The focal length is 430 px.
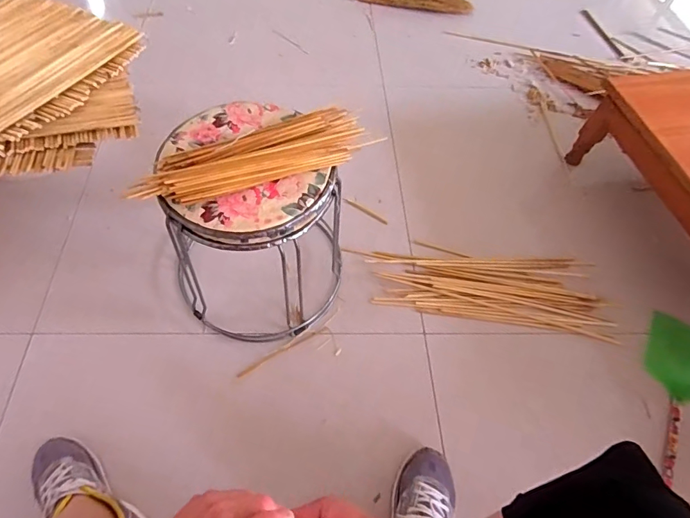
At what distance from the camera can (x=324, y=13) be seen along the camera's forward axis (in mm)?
1489

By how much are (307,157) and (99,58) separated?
2.234 ft

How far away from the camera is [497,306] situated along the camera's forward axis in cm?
93.2

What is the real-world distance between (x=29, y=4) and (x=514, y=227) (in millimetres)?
1360

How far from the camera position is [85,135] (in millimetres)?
847

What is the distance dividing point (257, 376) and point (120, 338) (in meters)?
0.291

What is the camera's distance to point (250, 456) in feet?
2.478

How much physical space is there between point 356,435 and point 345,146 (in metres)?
0.508

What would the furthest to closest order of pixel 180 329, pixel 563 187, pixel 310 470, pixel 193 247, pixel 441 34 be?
pixel 441 34 → pixel 563 187 → pixel 193 247 → pixel 180 329 → pixel 310 470

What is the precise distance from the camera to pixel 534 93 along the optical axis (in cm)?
132.8

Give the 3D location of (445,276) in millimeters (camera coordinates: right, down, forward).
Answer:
(218, 39, 965)

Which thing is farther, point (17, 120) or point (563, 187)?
point (563, 187)

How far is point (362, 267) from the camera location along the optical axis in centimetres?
96.6

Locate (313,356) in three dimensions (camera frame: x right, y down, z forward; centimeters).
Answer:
(-6.4, 19.2, 84.5)

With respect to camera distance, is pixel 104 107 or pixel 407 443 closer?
pixel 407 443

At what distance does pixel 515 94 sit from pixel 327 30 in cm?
64.2

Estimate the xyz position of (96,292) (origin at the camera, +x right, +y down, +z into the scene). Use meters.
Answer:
(-0.530, 0.071, 0.871)

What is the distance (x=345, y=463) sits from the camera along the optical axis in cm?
76.3

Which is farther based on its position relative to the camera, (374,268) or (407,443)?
(374,268)

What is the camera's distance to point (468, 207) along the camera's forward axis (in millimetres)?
1047

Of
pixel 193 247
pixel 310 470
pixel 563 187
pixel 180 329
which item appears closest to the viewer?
pixel 310 470

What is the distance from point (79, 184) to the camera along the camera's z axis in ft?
3.380

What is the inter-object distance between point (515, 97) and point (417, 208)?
54.6 cm
